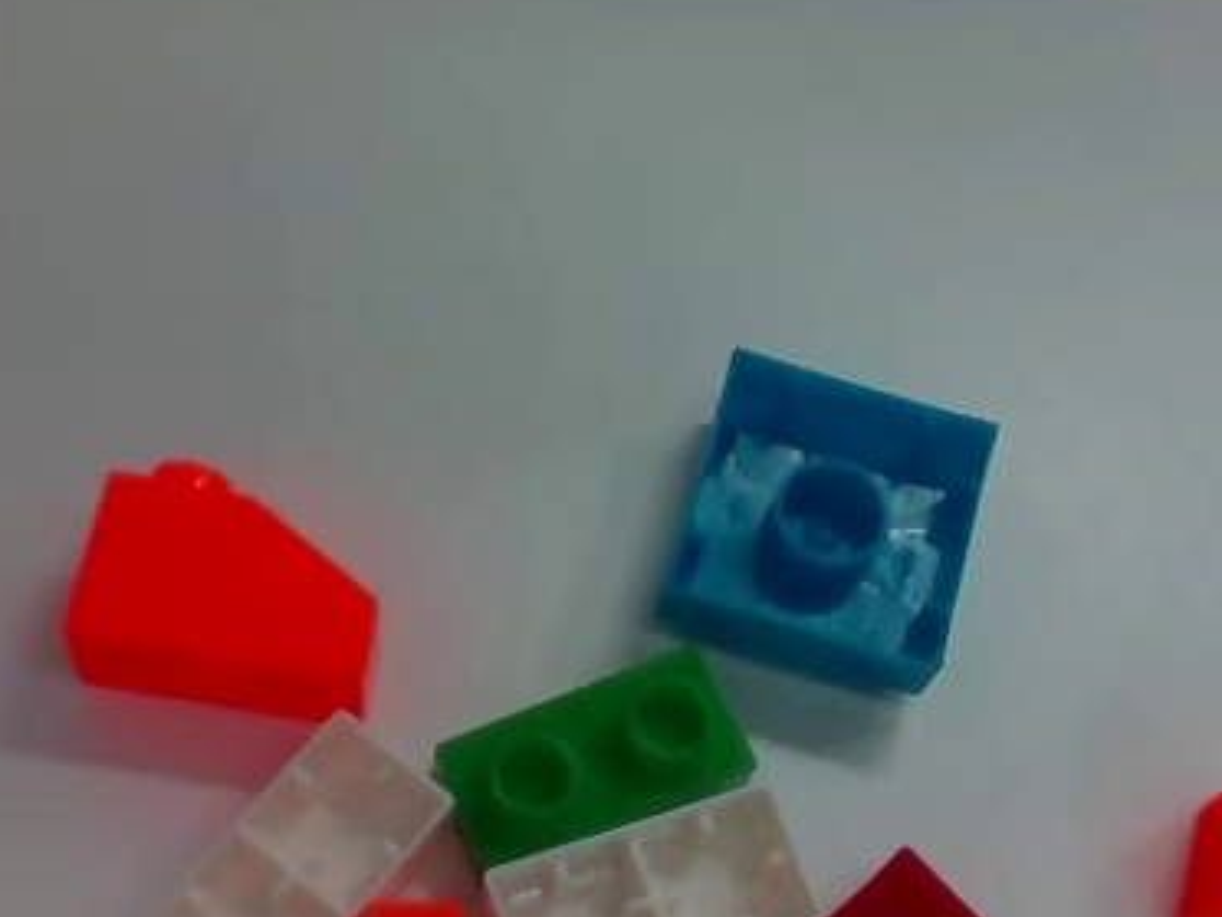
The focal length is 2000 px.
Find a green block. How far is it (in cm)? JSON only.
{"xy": [635, 744], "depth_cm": 20.3}
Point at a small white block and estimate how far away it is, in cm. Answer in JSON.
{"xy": [349, 810], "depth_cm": 19.9}
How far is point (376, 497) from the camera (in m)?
0.23
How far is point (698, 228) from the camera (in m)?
0.24
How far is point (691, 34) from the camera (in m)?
0.26
